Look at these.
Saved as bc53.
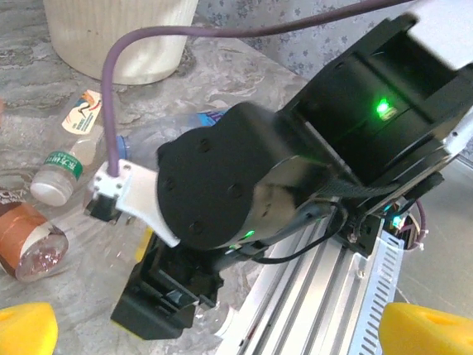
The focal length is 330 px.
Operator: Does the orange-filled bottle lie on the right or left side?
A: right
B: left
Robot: B
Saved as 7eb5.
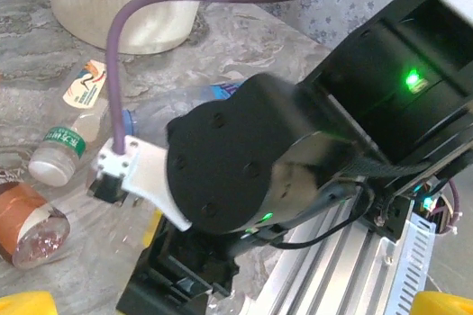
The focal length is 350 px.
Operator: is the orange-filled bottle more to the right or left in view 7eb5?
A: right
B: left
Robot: B
